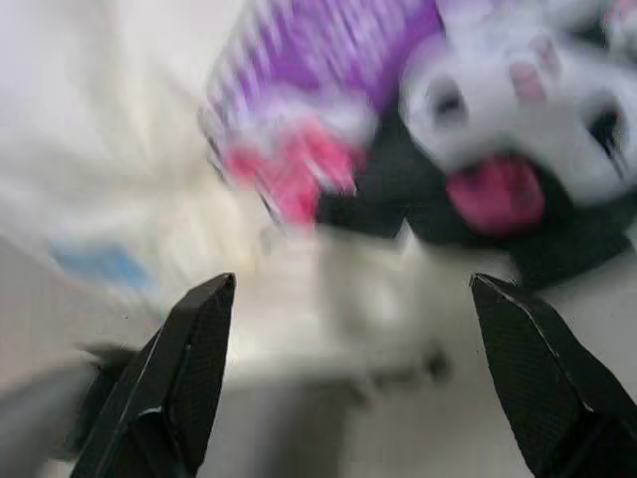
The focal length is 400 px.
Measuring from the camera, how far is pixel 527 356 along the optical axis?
0.271 ft

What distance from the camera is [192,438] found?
0.244ft

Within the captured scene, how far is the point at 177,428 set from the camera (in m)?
0.07

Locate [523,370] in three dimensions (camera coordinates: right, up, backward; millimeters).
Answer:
(42, -29, -84)

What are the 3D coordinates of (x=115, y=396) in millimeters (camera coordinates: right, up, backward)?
(-35, -28, -68)

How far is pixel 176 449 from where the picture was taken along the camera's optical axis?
70 mm

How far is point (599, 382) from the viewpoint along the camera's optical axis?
6.9 centimetres

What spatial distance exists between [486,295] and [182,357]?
7.5 cm

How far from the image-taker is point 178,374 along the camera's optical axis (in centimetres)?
7.1

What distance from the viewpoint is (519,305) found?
0.09 meters

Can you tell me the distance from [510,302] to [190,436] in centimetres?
7.3

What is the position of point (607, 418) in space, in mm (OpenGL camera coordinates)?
(45, -30, -64)

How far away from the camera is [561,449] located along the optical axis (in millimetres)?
71

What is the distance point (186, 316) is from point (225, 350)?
20mm

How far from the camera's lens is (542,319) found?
8.1 cm
